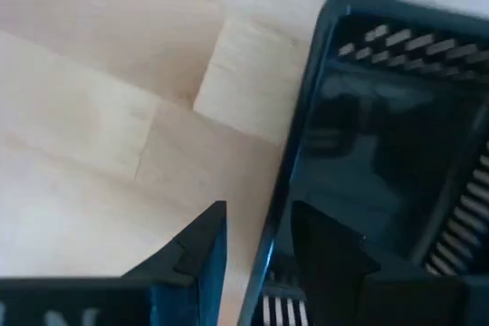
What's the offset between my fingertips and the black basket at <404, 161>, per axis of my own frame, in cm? 7.4 cm to the right; 0.4 cm up; 4.0 cm forward
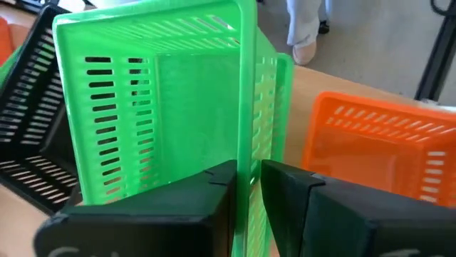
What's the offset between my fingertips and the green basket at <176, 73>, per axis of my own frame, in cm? 5.5 cm to the left; 3.4 cm up; 9.8 cm forward
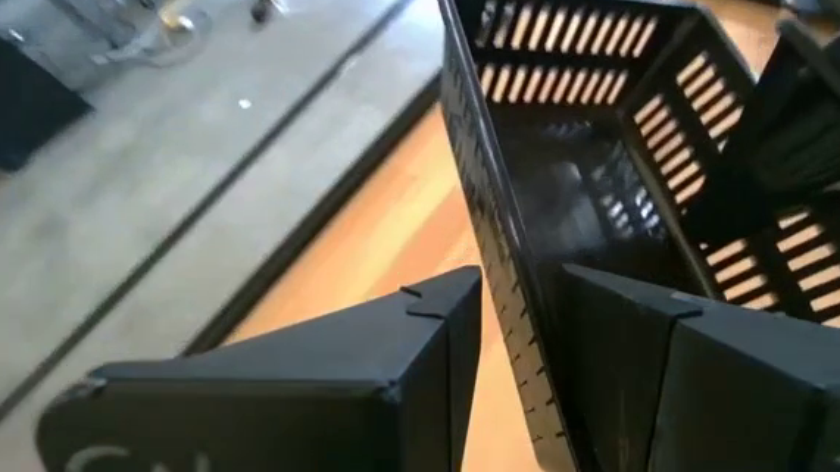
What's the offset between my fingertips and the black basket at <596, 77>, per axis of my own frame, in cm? 5.3 cm to the right; 3.7 cm up; 15.6 cm forward
